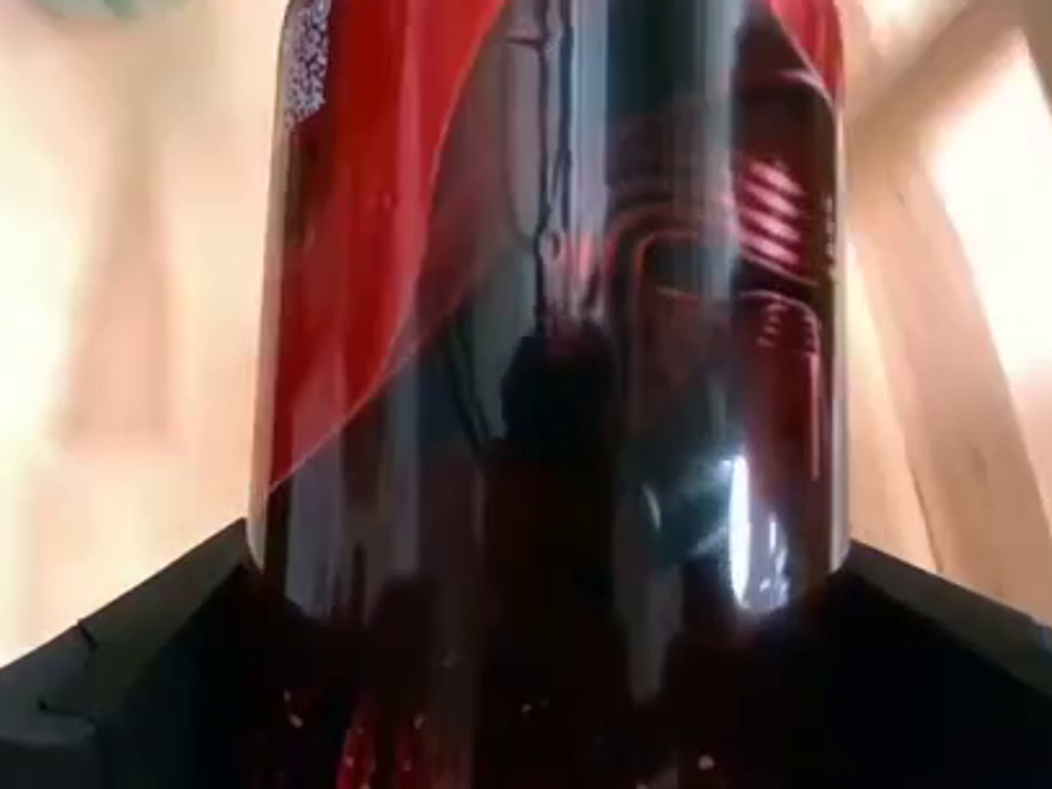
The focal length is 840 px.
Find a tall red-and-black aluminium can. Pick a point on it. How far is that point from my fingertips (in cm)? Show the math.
Where the fingertips would meet: pixel (547, 551), depth ≈ 10.9 cm
Tall red-and-black aluminium can: pixel (549, 510), depth ≈ 7.2 cm
Ahead = object depth − fingertip depth = 7.2 − 10.9 = -3.7 cm
Right of the fingertips ≈ -0.3 cm
Down from the fingertips ≈ -1.0 cm
Total distance = √(ahead² + right² + down²) = √((-3.7)² + (-0.3)² + (-1.0)²) = 3.8 cm
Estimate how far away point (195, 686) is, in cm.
7.6
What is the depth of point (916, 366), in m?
0.282
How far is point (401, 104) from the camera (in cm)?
7.7
